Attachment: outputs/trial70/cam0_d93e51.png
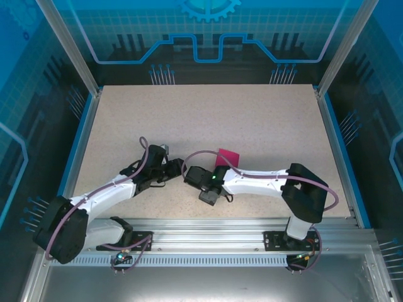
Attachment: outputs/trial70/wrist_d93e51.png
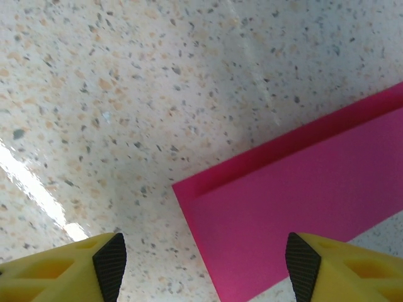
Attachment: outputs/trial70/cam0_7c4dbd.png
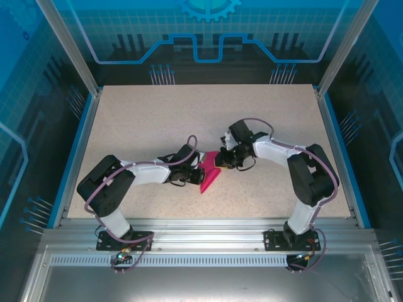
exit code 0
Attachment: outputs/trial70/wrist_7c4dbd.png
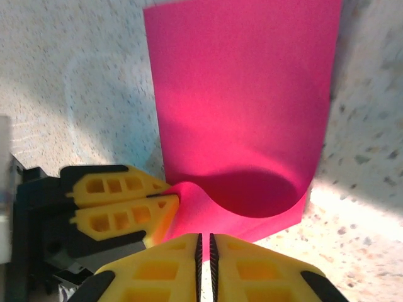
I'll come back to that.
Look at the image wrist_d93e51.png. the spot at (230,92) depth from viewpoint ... 0.126 meters
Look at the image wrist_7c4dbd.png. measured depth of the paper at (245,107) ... 0.119 meters
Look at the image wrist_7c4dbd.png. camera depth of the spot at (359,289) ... 0.111 meters
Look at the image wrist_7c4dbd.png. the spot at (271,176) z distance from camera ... 0.121 meters
